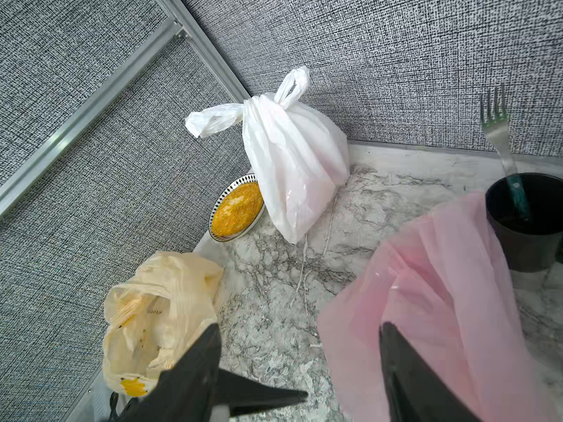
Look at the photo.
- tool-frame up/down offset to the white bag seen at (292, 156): 37 millimeters down
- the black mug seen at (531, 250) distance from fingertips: 318 millimeters
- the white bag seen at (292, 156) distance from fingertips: 376 millimeters
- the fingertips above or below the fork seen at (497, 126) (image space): below
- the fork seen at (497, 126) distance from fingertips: 320 millimeters
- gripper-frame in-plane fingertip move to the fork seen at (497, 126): 227 millimeters right, 39 millimeters up
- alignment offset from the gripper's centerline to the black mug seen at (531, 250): 263 millimeters right, 79 millimeters down
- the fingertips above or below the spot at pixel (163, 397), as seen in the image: above
